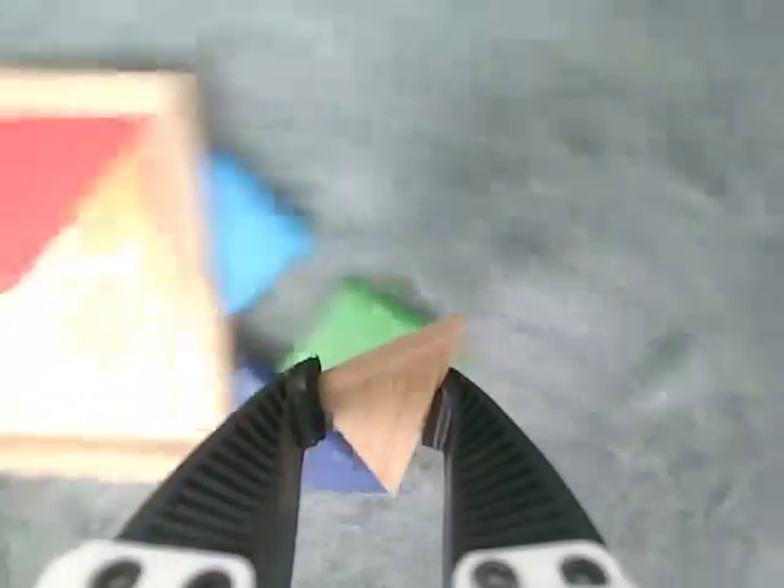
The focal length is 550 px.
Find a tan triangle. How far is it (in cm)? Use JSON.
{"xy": [388, 385], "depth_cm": 11.4}
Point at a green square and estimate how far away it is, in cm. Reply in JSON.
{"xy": [349, 325], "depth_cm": 15.5}
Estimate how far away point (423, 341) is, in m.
0.11
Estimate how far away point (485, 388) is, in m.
0.17
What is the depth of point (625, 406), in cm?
17.0
